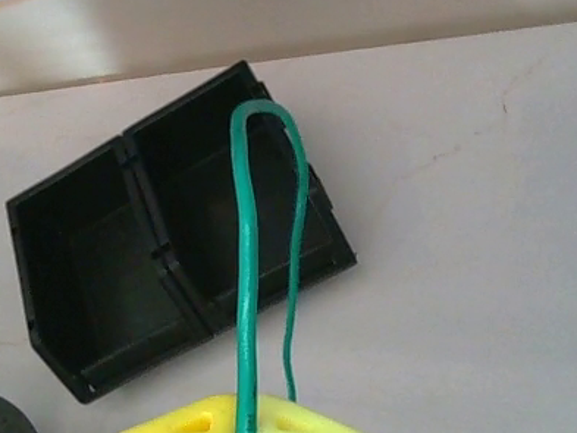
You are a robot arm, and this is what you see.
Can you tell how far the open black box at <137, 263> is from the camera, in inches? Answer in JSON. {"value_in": 19.9}
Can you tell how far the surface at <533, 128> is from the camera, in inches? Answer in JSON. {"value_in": 18.0}
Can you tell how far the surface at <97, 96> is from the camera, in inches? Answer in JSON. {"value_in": 24.1}
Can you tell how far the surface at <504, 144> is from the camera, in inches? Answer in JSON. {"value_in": 18.0}
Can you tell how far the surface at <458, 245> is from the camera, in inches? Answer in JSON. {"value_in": 17.1}
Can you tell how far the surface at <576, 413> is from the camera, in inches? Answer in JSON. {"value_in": 14.6}
